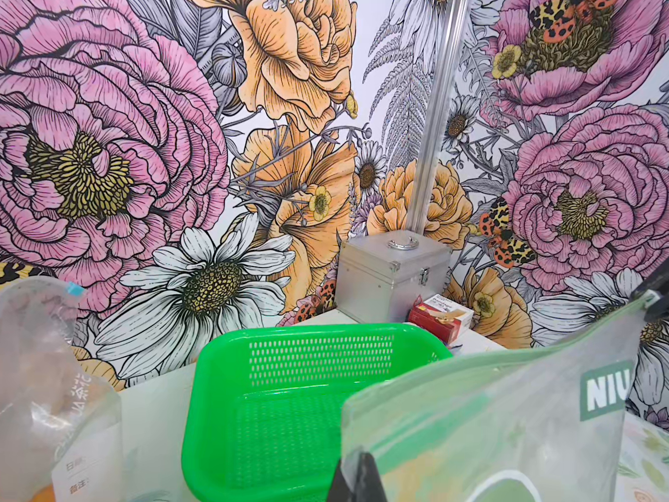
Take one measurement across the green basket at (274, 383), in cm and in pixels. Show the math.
Physical span ≈ 30.9 cm
Edges: (202, 501), (350, 324)
Apparent span = √((350 − 202)² + (501 − 324)²) = 231 px
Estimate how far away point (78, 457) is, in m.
0.254
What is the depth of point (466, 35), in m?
0.774
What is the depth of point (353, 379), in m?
0.588
